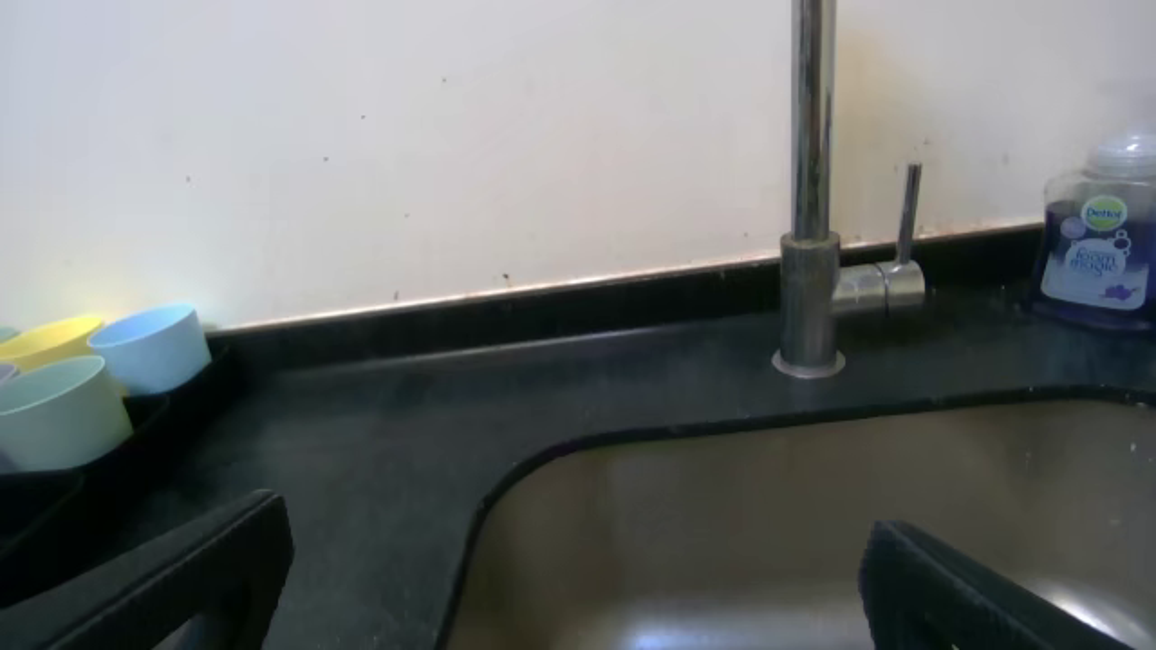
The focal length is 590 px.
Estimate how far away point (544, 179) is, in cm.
46.0
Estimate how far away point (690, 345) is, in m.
0.457
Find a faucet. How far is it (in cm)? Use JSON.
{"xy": [828, 291], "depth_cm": 37.2}
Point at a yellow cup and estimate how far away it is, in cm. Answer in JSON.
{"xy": [55, 342], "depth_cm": 49.9}
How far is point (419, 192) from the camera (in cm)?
47.0
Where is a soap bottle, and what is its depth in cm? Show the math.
Pixel: (1097, 250)
Endpoints: (1092, 152), (1092, 325)
Span in pixels = 325 − 152 = 173 px
Actual span ≈ 11.6 cm
Depth = focal length × actual span / span in pixels = 590 × 11.6 / 173 = 39.6 cm
